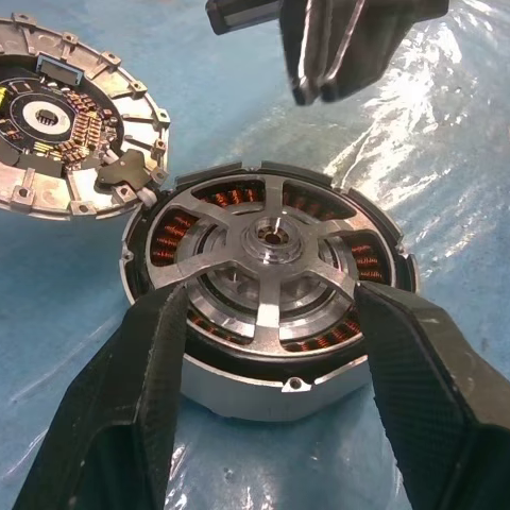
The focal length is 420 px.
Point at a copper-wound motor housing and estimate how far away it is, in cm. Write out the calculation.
Pixel: (270, 247)
Edge pixels: (210, 170), (340, 397)
Size in pixels = sqrt((340 - 210)^2 + (397 - 170)^2) = 262 px
Physical size ≈ 9.1 cm
Distance = focal length * physical size / size in pixels = 420 * 9.1 / 262 = 14.6 cm
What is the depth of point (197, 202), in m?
0.152
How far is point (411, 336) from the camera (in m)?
0.074
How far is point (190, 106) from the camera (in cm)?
26.1
